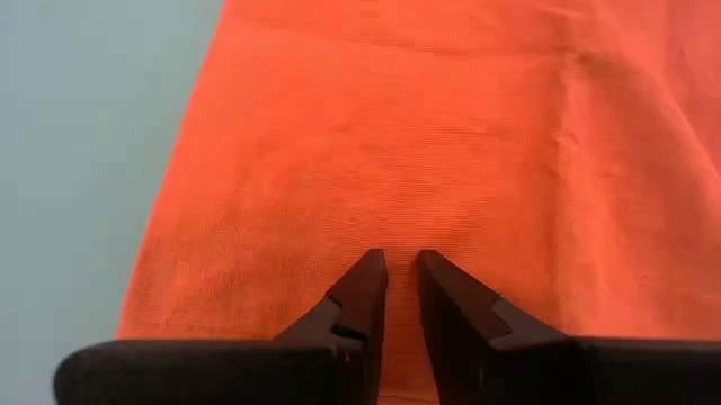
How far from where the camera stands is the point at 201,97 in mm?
128

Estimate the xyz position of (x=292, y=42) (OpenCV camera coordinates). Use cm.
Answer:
(-2.6, -6.0, 13.4)

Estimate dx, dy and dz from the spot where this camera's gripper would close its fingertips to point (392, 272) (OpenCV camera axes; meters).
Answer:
(-0.001, 0.002, 0.002)

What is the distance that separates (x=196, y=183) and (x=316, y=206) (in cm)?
3.9

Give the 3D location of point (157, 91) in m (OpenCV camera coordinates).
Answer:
(-0.074, -0.041, 0.130)

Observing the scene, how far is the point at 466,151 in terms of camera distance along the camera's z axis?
4.88 inches

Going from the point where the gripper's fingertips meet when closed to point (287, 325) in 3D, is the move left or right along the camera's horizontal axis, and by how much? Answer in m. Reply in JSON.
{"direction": "left", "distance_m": 0.032}

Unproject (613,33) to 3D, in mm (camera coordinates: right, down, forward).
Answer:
(97, -66, 138)

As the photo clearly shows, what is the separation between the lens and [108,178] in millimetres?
120

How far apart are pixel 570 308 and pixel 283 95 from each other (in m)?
0.116

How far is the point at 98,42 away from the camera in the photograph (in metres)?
0.135

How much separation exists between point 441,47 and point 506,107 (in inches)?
1.32

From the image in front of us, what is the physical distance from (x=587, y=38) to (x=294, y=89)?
0.111m

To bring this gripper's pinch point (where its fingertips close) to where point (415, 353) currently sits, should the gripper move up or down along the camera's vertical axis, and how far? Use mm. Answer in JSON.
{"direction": "down", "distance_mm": 25}

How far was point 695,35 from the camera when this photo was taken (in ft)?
0.468

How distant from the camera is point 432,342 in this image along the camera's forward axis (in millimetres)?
87

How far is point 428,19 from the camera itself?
139 millimetres

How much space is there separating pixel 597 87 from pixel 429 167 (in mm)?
71

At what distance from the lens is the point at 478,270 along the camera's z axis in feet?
0.366

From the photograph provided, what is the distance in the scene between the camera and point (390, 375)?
10.3cm

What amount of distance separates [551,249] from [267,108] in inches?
4.11

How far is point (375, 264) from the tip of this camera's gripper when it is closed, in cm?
1.9
